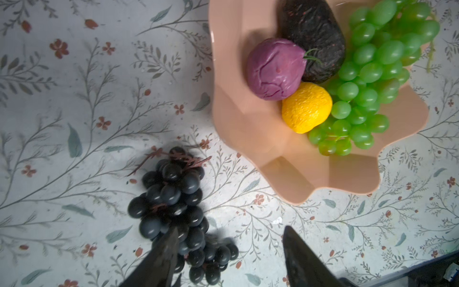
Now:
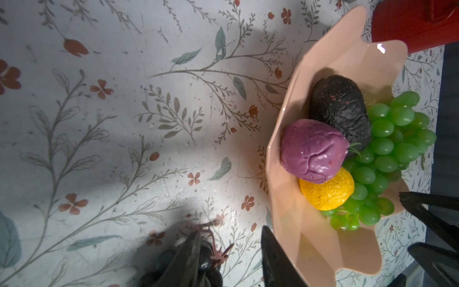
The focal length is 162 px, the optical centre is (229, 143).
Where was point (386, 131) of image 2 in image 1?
[366, 35]
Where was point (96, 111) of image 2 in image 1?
[107, 63]
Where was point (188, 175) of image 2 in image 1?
[174, 106]
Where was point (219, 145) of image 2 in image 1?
[197, 82]
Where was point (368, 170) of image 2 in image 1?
[350, 84]
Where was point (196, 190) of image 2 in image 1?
[182, 118]
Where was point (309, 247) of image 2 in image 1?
[281, 161]
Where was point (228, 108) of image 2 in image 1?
[201, 50]
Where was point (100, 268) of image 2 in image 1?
[123, 166]
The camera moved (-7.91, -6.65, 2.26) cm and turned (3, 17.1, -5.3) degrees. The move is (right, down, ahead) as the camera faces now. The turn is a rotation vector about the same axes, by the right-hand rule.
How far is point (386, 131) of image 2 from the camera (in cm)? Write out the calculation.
Same point in image 1: (366, 35)
Lens distortion: small, but non-square pixels can throw off triangulation
Depth ≈ 17.1 cm
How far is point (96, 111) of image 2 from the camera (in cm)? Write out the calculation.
Same point in image 1: (107, 63)
Lens distortion: small, but non-square pixels can throw off triangulation
Depth ≈ 11.1 cm
